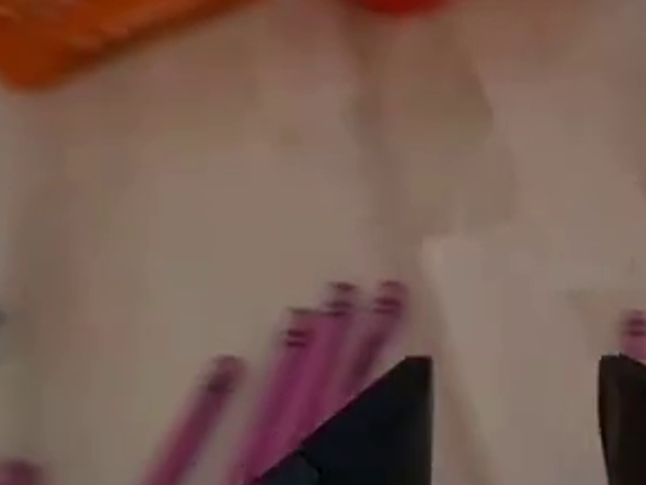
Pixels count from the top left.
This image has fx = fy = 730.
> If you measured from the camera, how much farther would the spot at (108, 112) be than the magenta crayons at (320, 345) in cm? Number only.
8.3
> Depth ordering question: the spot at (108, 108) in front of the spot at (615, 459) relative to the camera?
no
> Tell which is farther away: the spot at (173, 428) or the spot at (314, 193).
spot at (314, 193)
